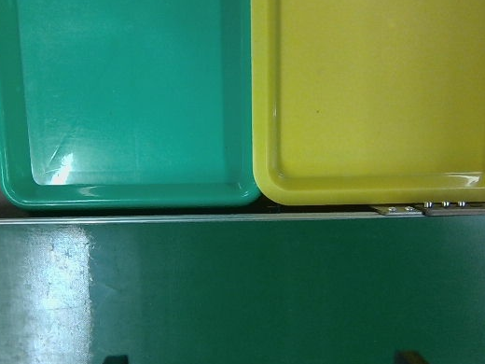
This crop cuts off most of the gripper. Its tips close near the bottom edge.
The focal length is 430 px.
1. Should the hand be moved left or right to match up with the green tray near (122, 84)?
Should be left.
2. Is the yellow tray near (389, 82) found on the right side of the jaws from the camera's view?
Yes
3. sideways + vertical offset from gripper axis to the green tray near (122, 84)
It's 0.113 m left and 0.145 m up in the gripper's frame.
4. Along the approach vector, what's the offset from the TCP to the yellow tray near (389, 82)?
Around 0.272 m forward.
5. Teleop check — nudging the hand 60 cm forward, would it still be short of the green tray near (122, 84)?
No
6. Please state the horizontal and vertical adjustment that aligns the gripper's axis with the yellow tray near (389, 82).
It's 0.142 m right and 0.147 m up.
